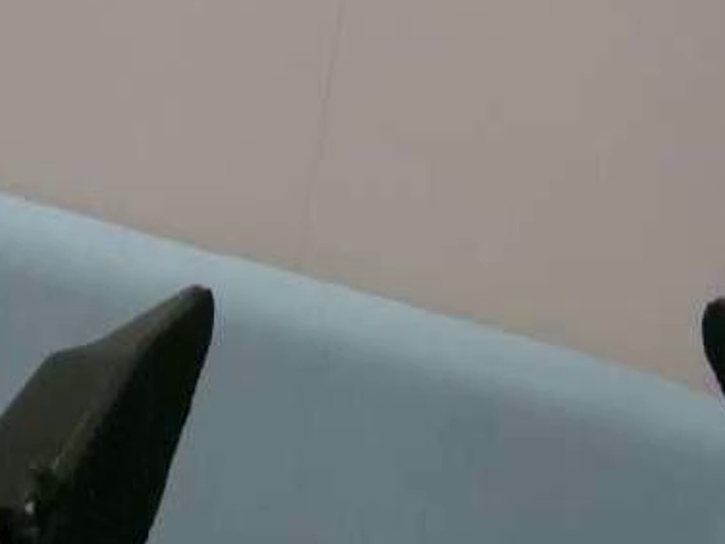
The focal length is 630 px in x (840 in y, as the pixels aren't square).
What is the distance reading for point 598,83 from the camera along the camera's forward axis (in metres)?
0.772

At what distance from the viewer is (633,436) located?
2.328 ft

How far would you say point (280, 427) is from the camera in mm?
664

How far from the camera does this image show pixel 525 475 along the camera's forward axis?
2.290ft

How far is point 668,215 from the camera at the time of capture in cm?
80.8

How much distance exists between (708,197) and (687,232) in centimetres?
4.3

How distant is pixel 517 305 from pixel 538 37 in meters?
0.249

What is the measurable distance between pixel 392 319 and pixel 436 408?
0.089 metres

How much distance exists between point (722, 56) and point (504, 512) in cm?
51.5

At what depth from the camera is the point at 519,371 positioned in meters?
0.705

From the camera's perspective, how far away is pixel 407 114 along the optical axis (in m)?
0.756

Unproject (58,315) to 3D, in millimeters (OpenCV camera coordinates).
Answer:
(-296, 33, 632)

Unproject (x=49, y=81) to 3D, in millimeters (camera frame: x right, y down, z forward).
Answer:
(-339, -153, 714)

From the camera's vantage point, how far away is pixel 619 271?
81.3 centimetres

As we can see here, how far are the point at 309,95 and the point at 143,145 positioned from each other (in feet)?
0.628

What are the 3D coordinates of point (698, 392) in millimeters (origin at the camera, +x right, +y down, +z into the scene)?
(429, 115, 767)

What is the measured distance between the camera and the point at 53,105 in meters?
0.718

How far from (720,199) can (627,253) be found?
0.458 ft
